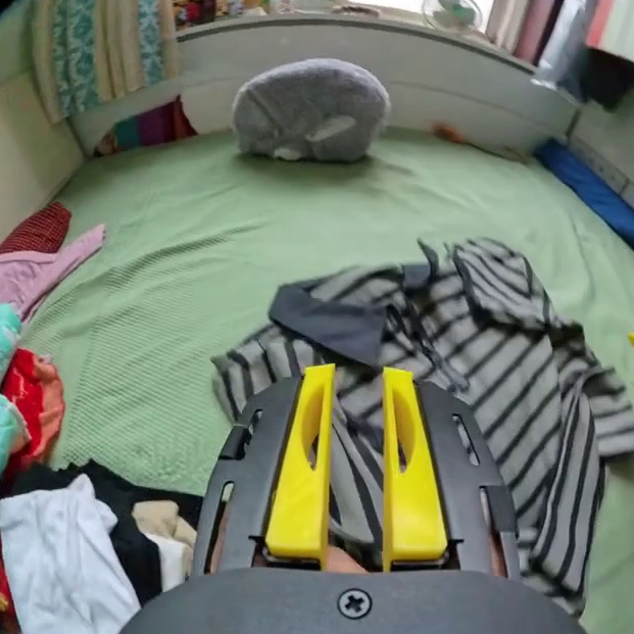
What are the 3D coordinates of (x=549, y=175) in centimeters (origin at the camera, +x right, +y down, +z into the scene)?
(98.2, -71.3, 95.3)

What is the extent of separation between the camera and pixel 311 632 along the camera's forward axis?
0.099 feet

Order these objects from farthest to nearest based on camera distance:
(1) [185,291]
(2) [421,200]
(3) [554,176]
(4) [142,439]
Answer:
(3) [554,176] → (2) [421,200] → (1) [185,291] → (4) [142,439]

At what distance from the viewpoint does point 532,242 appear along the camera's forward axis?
1.903 ft

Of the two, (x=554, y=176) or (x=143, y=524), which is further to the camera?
(x=554, y=176)

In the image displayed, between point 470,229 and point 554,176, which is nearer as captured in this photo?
point 470,229

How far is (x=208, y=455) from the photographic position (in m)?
0.287

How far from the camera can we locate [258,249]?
517mm

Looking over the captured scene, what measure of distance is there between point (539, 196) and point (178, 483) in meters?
1.211

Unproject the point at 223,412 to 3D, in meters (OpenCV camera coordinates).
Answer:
(-0.115, 0.109, 0.320)

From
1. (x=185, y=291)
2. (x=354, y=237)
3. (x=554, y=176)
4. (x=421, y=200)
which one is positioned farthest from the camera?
(x=554, y=176)

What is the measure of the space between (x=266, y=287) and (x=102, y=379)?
0.293 metres

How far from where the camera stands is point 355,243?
1.744 feet

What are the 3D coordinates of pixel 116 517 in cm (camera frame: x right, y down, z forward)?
(-18.8, 15.9, 17.8)

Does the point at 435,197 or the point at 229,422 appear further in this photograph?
the point at 435,197

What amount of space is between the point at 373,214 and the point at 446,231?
16.2 centimetres

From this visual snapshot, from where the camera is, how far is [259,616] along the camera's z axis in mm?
34

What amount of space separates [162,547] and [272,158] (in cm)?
91.6

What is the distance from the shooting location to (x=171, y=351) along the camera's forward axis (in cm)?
38.6

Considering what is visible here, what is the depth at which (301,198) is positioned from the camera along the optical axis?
644 mm

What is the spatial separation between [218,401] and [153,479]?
125 millimetres

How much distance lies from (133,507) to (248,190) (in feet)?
2.203

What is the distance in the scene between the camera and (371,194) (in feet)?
2.192
